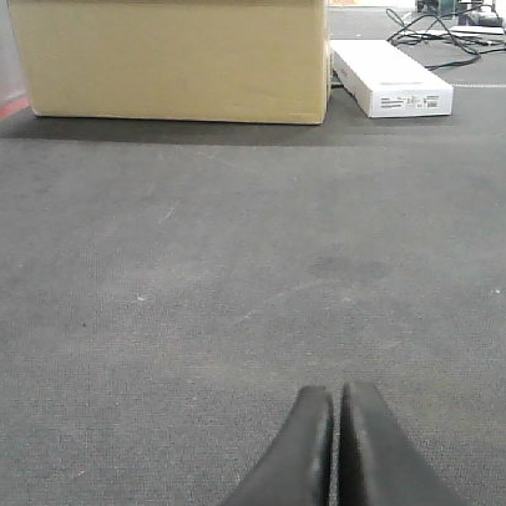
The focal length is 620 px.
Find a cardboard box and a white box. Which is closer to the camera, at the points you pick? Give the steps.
Cardboard box: pixel (244, 61), depth ~ 92.5 cm
White box: pixel (388, 84), depth ~ 103.9 cm
Depths: 92.5 < 103.9
Closer to the camera: cardboard box
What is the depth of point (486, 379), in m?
0.39
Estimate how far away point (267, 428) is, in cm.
35.0
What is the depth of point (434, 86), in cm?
102.4
